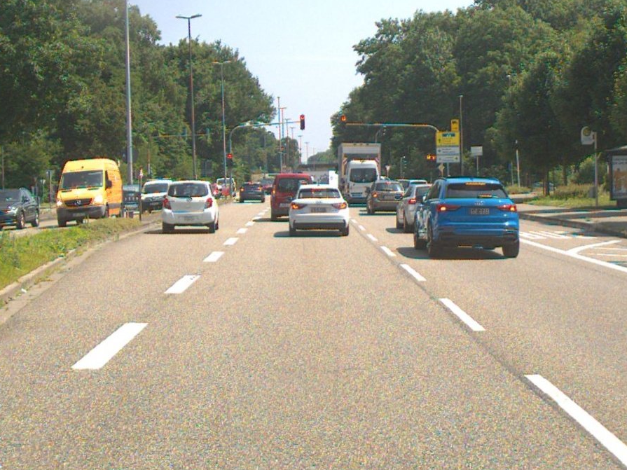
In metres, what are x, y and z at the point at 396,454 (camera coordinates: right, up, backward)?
(0.46, -1.17, -6.40)

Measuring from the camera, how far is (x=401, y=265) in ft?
67.0

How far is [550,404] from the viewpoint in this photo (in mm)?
7776

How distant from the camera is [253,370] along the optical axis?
9.17m

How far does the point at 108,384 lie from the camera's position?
866 cm

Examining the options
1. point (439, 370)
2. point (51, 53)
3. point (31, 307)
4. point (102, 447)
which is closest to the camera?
point (102, 447)

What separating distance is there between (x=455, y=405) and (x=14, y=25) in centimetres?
5434

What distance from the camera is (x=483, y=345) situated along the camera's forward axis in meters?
10.6

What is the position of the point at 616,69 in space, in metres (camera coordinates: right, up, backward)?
(12.83, 6.67, -47.56)

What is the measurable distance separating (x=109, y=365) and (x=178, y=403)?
5.73 ft

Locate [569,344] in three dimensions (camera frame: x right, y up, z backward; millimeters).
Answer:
(2371, -972, -10542)

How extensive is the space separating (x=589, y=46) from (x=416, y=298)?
35.5 m

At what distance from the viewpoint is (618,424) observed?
714 centimetres

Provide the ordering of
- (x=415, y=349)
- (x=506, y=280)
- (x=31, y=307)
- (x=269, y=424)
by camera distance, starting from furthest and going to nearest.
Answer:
(x=506, y=280)
(x=31, y=307)
(x=415, y=349)
(x=269, y=424)

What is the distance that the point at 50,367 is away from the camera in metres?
9.34

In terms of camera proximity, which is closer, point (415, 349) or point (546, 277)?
point (415, 349)

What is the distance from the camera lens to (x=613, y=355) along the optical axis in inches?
391

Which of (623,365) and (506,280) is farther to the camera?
(506,280)

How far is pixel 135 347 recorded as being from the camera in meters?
10.6

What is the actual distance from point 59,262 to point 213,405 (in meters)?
13.4

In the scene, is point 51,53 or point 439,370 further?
point 51,53

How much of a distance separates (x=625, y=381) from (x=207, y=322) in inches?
202

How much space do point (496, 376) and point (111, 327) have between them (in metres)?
4.55
